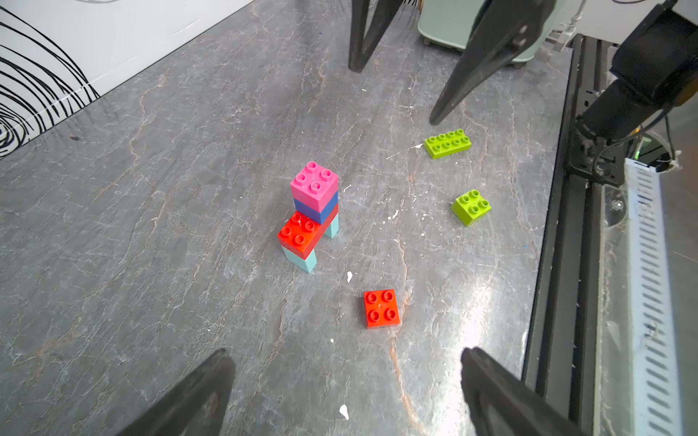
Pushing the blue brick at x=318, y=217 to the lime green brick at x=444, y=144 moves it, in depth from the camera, farther
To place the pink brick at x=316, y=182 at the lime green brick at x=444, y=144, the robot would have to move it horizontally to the right in the image.
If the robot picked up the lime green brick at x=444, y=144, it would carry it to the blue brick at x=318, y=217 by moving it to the left in the frame.
